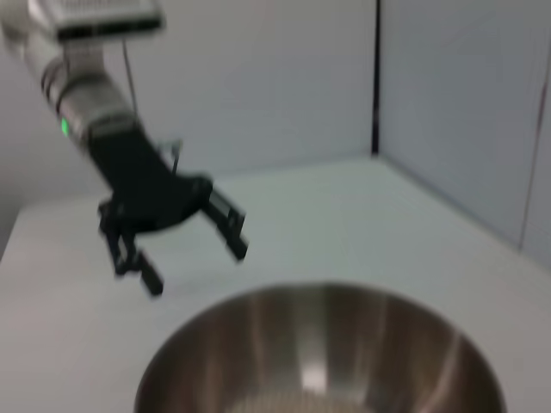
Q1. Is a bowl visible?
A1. Yes.

